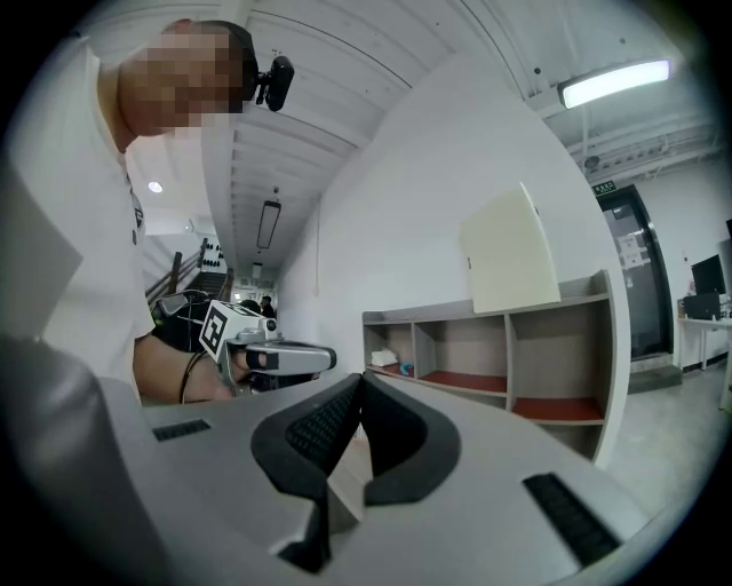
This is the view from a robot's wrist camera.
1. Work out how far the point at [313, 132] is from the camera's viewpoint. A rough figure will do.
122 centimeters or so.
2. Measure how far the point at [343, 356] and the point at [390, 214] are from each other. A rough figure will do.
Approximately 103 centimeters.
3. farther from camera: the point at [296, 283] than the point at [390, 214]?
yes
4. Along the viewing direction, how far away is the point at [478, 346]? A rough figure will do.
Maybe 52 centimeters.
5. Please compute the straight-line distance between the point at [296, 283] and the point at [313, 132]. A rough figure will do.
That's roughly 201 centimeters.
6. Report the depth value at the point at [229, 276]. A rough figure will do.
The depth is 345 centimeters.
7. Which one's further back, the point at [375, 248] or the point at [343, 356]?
Looks like the point at [343, 356].
